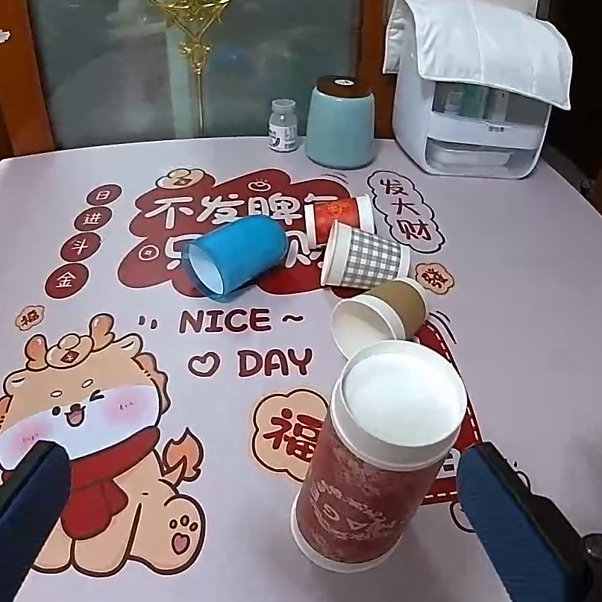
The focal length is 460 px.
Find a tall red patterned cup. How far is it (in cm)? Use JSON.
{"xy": [395, 415], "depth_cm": 19.9}
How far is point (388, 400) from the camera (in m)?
0.20
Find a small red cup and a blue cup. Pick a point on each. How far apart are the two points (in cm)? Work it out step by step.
Small red cup: pixel (354, 212), depth ≈ 51.1 cm
Blue cup: pixel (233, 253), depth ≈ 47.2 cm
Offset across the image ≈ 14.6 cm
Depth offset = 51.1 - 47.2 = 3.9 cm
Total distance = √(offset across the image² + depth offset²) = √(14.6² + 3.9²) = 15.1 cm
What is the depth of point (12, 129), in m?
0.77
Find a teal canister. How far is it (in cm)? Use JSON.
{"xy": [342, 101], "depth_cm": 63.5}
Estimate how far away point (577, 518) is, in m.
0.30
